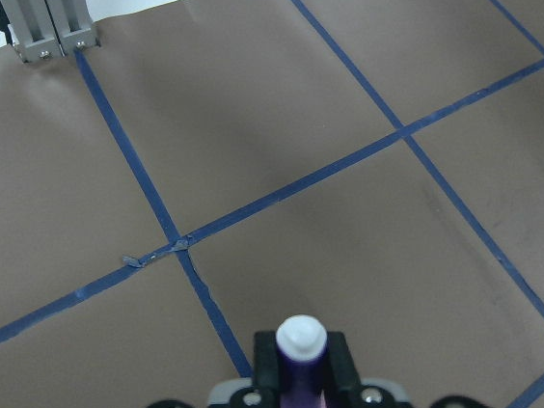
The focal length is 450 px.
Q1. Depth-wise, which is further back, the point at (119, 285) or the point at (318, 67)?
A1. the point at (318, 67)

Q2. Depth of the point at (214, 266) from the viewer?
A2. about 13.8 inches

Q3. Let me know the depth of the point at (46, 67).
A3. about 15.7 inches

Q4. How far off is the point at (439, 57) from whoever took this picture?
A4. about 19.3 inches

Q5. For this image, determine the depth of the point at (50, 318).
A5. about 12.4 inches

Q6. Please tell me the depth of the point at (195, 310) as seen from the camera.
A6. about 13.2 inches

